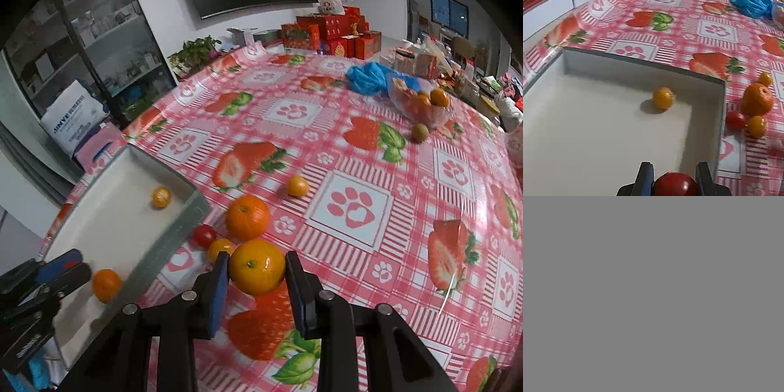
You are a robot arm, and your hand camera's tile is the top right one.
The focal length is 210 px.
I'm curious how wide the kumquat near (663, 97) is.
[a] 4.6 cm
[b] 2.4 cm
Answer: [b] 2.4 cm
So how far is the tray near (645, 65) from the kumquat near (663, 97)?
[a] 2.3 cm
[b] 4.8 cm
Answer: [b] 4.8 cm
